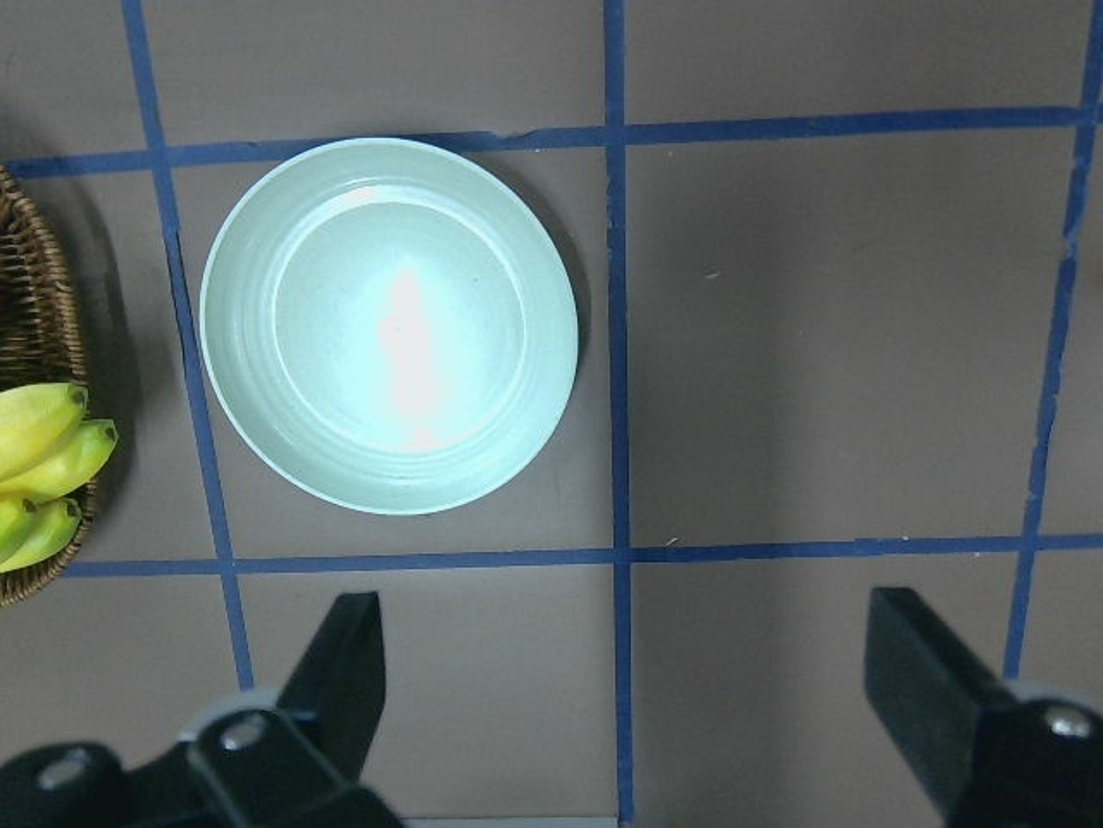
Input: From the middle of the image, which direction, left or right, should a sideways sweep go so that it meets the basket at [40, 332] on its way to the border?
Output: left
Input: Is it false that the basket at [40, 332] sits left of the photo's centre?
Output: no
